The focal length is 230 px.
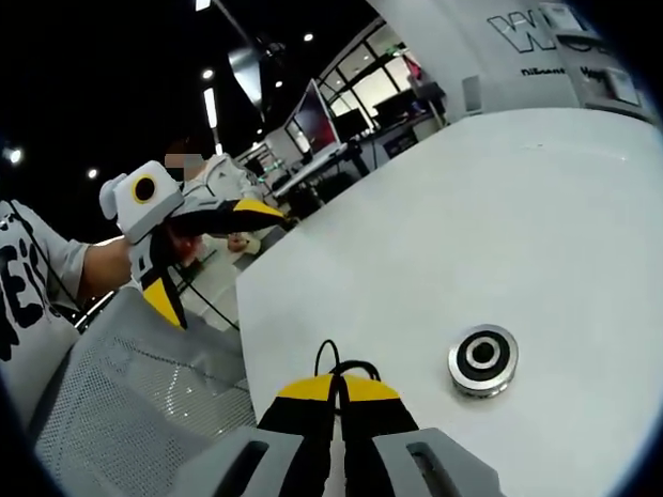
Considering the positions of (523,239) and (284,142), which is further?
(284,142)

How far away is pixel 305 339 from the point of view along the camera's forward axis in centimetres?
21.5

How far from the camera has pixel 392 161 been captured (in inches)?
25.62

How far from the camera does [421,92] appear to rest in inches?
68.29

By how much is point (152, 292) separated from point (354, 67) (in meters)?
4.042

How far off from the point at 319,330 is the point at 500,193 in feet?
0.908

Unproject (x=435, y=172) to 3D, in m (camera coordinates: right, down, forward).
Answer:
(0.202, -0.151, 0.391)

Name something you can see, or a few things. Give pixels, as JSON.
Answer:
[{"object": "thin black rubber ring", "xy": [333, 358]}]

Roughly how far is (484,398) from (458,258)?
13.3cm

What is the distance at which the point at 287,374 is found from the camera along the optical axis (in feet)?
0.610

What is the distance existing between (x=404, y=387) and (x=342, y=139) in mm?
647

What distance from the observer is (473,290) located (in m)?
0.151

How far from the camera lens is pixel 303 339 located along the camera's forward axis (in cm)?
21.7

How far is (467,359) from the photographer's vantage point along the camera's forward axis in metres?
0.094

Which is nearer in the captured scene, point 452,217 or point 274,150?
point 452,217

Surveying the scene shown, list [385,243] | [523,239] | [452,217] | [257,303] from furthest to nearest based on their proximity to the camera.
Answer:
[257,303] > [385,243] > [452,217] > [523,239]

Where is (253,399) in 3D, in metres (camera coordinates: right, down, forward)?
(-0.078, 0.147, 0.177)

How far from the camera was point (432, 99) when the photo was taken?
1746mm
